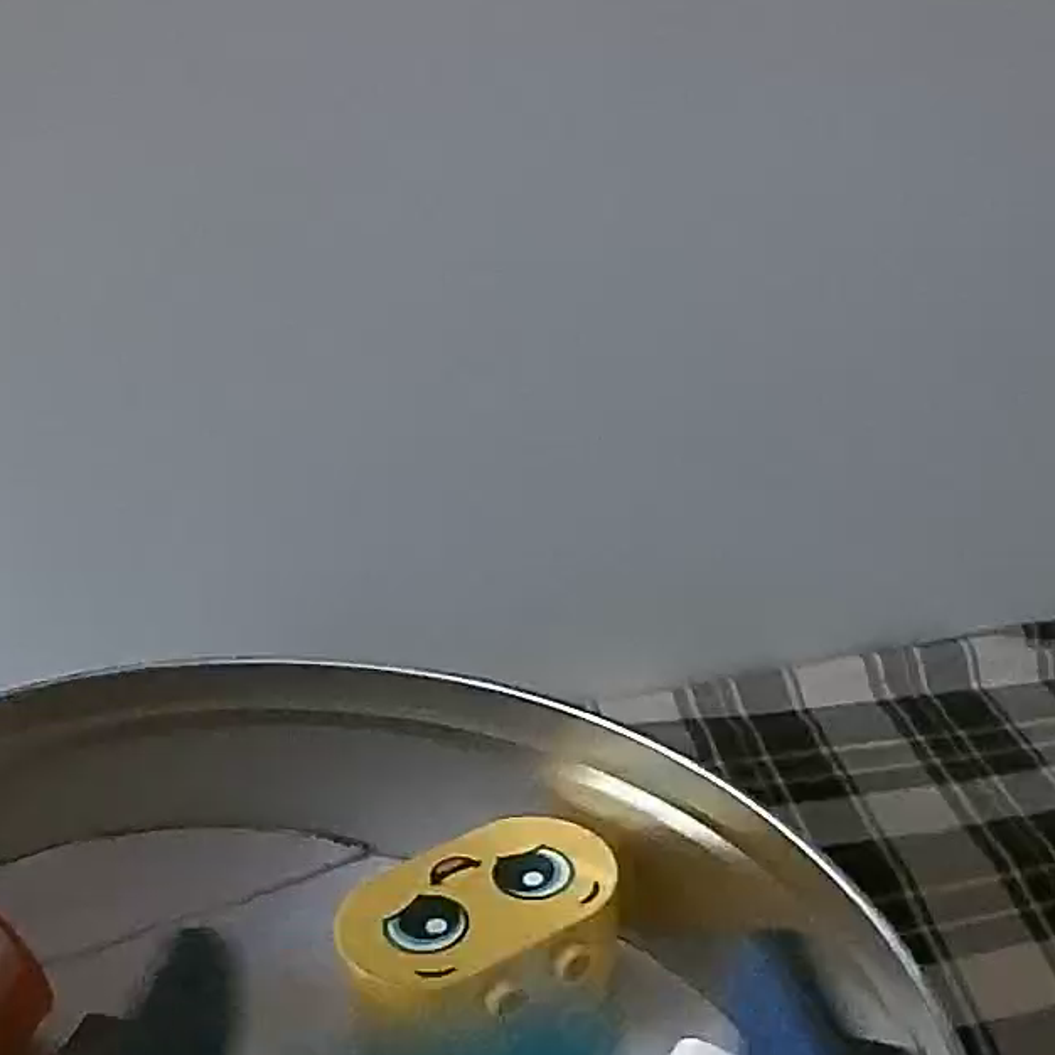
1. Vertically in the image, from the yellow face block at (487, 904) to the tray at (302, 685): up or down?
Up.
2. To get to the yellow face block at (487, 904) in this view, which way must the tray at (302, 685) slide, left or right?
Right.
